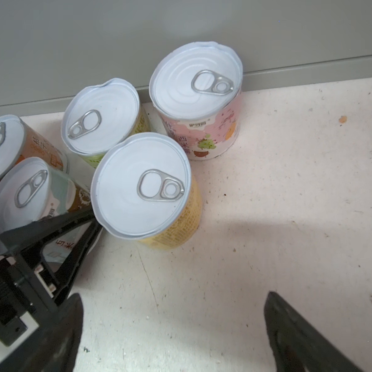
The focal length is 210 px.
Q: For the TCP to reach the teal can at pixel (26, 193), what translation is needed in the TCP frame, in centimetres?
A: left 11.3 centimetres; up 0.7 centimetres; forward 8.6 centimetres
